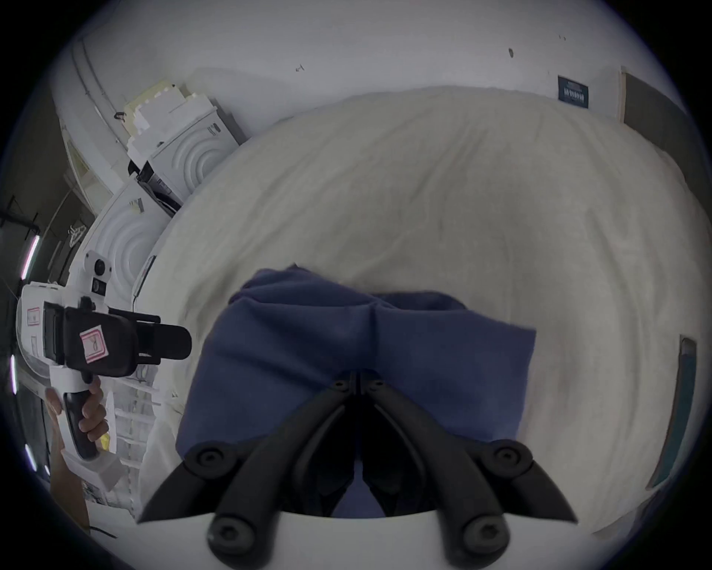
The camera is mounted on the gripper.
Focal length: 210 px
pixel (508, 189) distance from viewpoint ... 0.16 meters
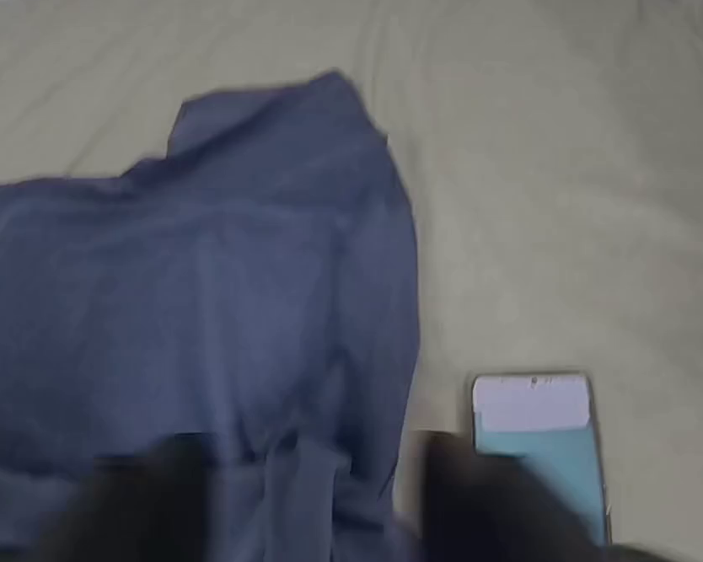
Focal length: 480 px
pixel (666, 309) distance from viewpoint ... 0.28 meters
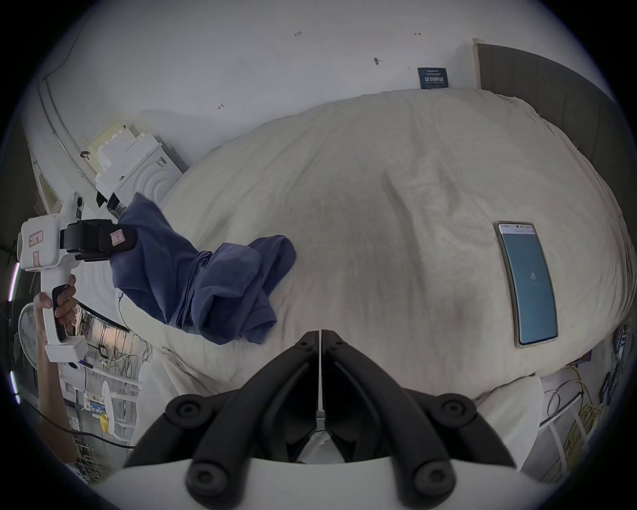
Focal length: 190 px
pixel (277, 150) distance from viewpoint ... 0.53 meters
